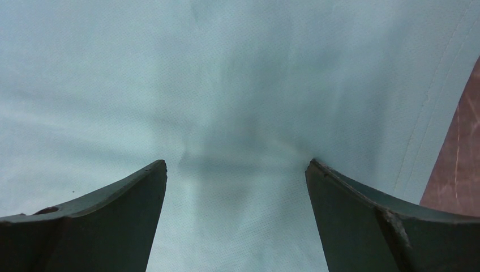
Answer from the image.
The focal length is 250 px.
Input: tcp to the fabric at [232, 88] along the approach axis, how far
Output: Approximately 40 millimetres
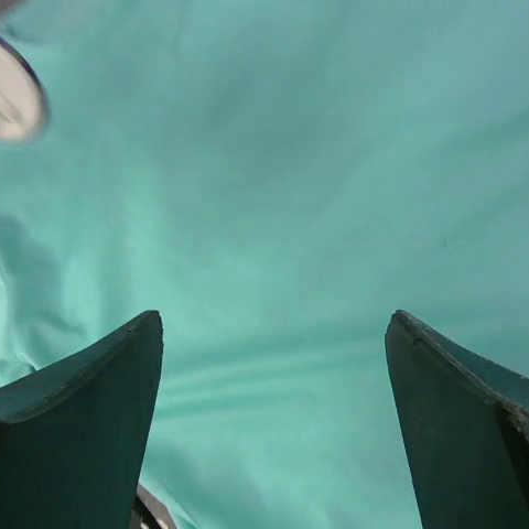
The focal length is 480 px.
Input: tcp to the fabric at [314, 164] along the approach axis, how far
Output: Approximately 136 millimetres
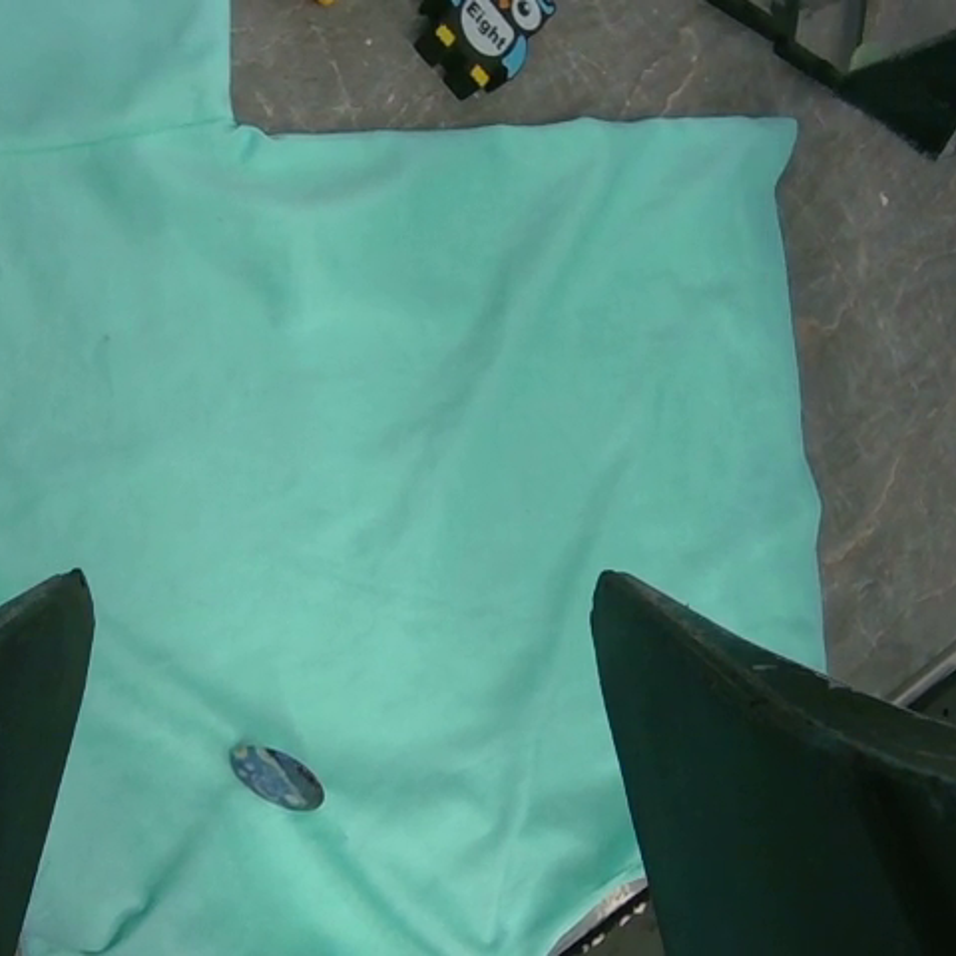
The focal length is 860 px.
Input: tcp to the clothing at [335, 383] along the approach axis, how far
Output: Approximately 206 millimetres
